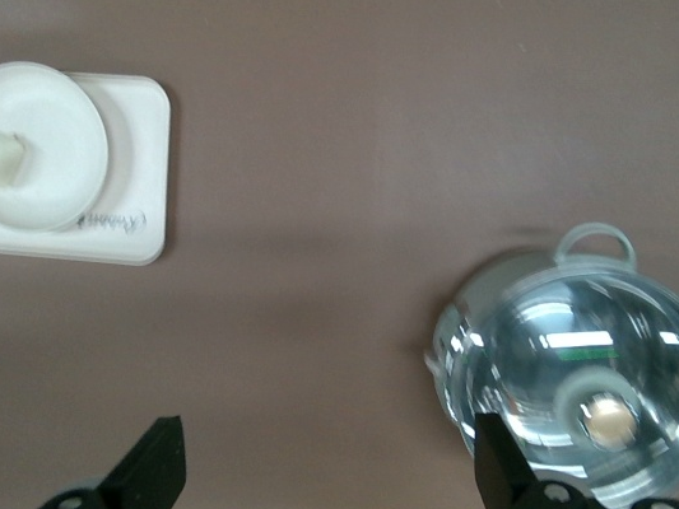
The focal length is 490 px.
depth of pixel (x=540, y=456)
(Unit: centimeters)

51.6 centimeters.

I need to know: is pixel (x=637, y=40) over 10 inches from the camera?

Yes.

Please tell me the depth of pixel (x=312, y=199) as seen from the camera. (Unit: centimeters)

58.7 centimeters.

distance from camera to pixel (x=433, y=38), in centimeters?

55.1 centimeters.

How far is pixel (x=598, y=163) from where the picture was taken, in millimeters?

545 millimeters.

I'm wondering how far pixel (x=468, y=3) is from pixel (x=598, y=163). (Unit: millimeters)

235 millimeters.

